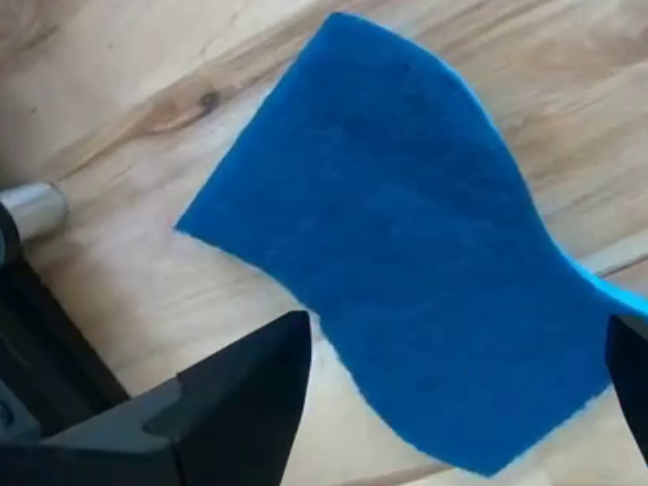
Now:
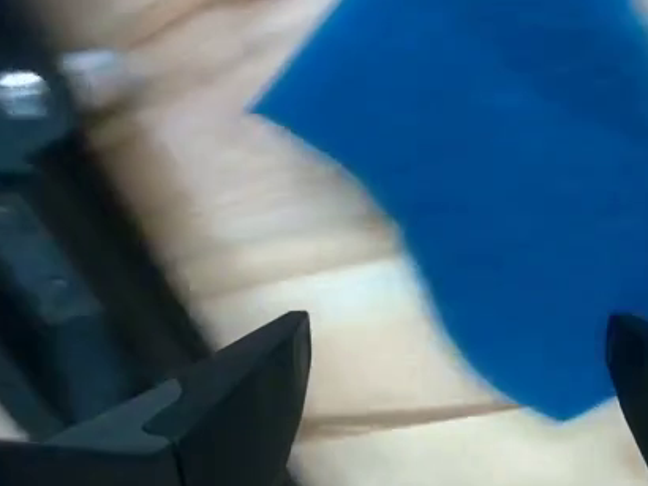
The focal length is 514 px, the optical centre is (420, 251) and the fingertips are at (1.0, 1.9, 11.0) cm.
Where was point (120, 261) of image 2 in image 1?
[59, 373]
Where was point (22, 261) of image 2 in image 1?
out of view
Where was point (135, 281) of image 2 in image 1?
[74, 391]
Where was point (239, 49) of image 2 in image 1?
[162, 172]
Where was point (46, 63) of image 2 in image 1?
out of view
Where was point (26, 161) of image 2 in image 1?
out of view
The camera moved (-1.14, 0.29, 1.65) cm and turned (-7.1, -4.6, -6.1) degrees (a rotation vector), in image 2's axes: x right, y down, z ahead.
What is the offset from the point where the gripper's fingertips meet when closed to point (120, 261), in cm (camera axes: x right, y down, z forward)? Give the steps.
Same point in image 1: (59, 373)
Lens distortion: small
Corrected for the turn = (59, 373) rotated by (7.1, 4.6, 6.1) degrees = (116, 269)
Shift in y = 269 - 261 = 8 px, too small to triangulate
Depth by eye: about 13.7 cm
Right of the camera = (x - centre x) * depth / focal length = (120 - 420) * 13.7 / 514 = -8.0 cm
Down from the camera = (y - centre y) * depth / focal length = (261 - 251) * 13.7 / 514 = 0.3 cm
Offset = (right, down, depth) - fingertips = (-8.0, 0.3, 13.7) - (1.0, 1.9, 11.0) = (-9.0, -1.6, 2.7) cm
If I closed now, would that point be between the fingertips? no
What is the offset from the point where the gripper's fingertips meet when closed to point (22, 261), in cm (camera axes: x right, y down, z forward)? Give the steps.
Same point in image 1: out of view, so can't triangulate
Depth by eye: about 13.3 cm
Right of the camera: about -10.5 cm
Down from the camera: about 0.3 cm
Offset = (right, down, depth) - fingertips = (-10.5, 0.3, 13.3) - (1.0, 1.9, 11.0) = (-11.5, -1.6, 2.3) cm
If I closed now, would that point be between the fingertips? no
